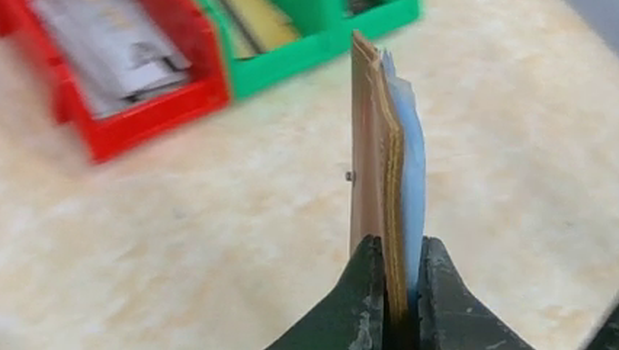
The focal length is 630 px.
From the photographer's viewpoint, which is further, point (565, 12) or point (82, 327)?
point (565, 12)

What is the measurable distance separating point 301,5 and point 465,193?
0.776 ft

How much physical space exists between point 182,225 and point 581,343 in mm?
372

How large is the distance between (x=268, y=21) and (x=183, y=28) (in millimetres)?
108

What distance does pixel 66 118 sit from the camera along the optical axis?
1.665 feet

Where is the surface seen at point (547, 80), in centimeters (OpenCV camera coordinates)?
(28.3, -11.3, 71.5)

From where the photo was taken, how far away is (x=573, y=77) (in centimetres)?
73.2

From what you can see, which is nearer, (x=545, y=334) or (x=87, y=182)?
(x=87, y=182)

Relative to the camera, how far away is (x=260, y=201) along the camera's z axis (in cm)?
53.0

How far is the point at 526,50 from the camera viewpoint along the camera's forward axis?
2.396ft

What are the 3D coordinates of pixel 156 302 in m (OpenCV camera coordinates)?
(-0.107, 0.091, 0.467)

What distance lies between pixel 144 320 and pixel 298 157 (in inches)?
7.34

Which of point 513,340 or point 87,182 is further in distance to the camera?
point 87,182

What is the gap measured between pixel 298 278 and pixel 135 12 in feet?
0.852

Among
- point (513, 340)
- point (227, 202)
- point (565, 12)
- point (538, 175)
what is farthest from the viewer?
point (565, 12)

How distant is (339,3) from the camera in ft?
1.864

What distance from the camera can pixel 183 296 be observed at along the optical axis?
18.70 inches

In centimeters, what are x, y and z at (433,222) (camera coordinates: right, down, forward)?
(11.5, 4.4, 57.1)

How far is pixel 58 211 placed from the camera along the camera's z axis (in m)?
0.479

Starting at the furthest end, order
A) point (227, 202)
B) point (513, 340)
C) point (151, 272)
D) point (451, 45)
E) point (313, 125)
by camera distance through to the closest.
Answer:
1. point (451, 45)
2. point (313, 125)
3. point (227, 202)
4. point (151, 272)
5. point (513, 340)

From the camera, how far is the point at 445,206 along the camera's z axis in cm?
58.3

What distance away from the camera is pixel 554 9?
2.582ft

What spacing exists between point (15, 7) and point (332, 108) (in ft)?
0.874
